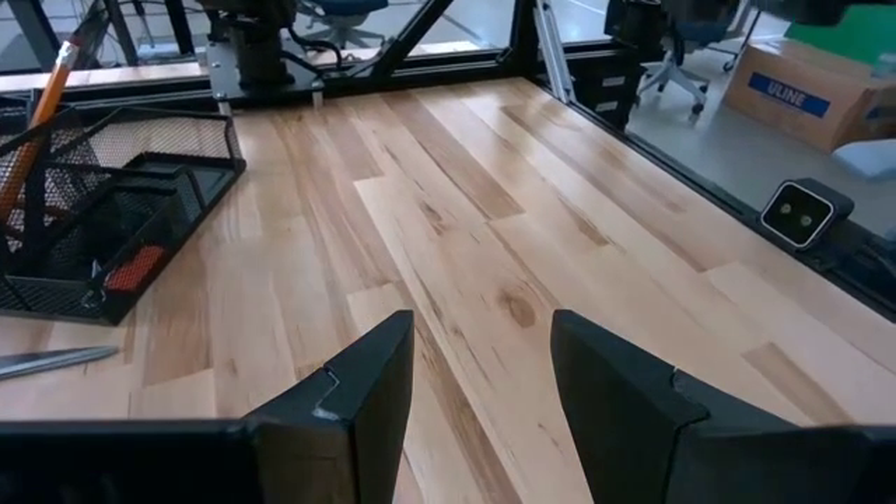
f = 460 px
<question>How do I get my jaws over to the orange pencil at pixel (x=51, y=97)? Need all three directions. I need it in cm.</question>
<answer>left by 26.2, then up by 5.3, then forward by 20.1</answer>
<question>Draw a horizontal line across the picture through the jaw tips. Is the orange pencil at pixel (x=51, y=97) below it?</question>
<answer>no</answer>
